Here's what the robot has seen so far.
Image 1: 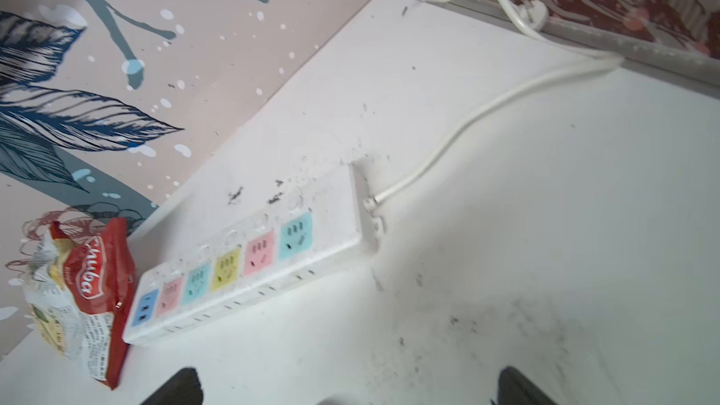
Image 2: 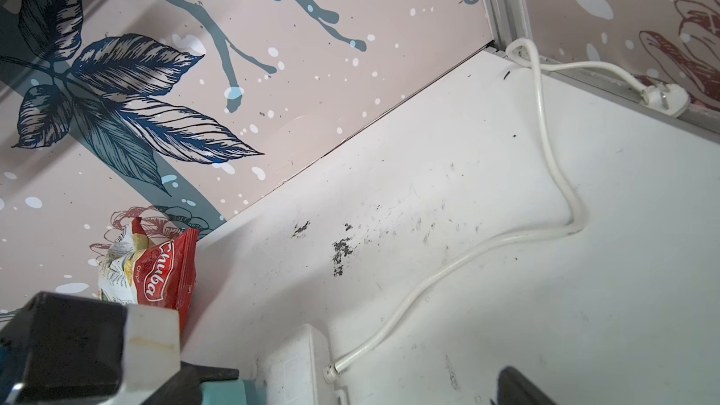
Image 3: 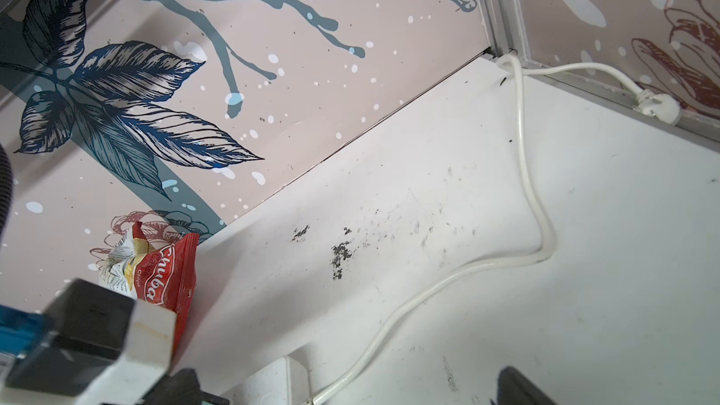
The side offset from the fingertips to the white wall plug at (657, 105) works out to 28.3 centimeters to the right.
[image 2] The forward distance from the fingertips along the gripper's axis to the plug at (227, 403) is 5.6 centimeters.
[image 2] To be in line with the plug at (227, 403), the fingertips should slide 7.4 centimeters to the left.
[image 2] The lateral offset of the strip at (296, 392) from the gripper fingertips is 3.5 centimeters to the left.
